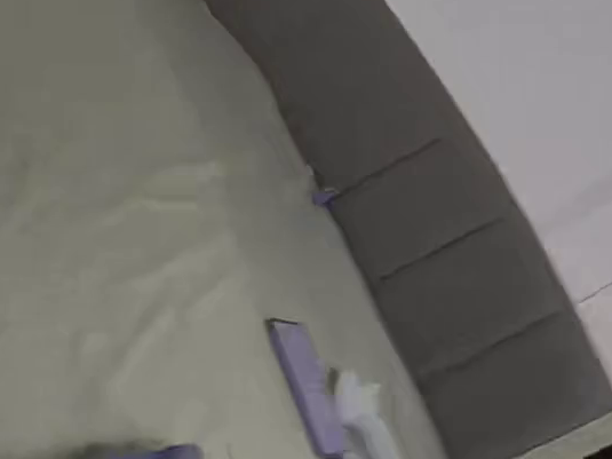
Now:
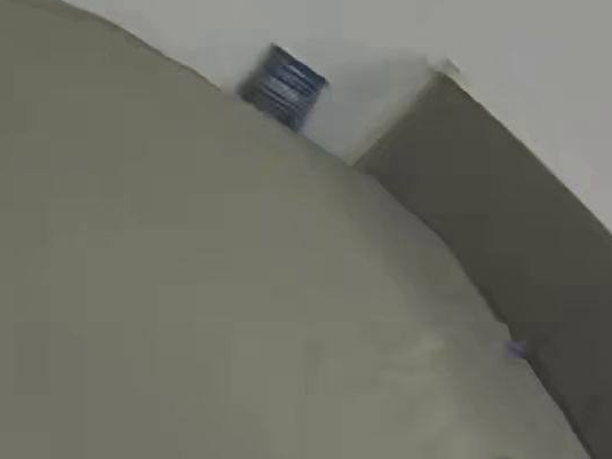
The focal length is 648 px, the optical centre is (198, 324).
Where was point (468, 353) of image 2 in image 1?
[260, 191]
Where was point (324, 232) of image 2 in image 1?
[106, 28]
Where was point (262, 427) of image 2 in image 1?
out of view
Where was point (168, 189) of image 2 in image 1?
out of view
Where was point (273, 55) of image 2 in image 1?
out of view
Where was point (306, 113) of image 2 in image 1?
out of view
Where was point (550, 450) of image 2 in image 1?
[339, 315]
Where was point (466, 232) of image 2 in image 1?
[288, 64]
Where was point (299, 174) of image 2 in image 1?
out of view
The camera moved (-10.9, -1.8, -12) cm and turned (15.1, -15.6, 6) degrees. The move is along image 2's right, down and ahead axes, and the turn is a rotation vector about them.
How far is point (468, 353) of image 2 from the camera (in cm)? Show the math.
Same point in image 1: (260, 191)
Lens distortion: too large to triangulate
Depth by eye ≈ 93.8 cm
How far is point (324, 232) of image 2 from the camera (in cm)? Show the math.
Same point in image 1: (106, 28)
Lens distortion: too large to triangulate
Depth by eye ≈ 91.9 cm
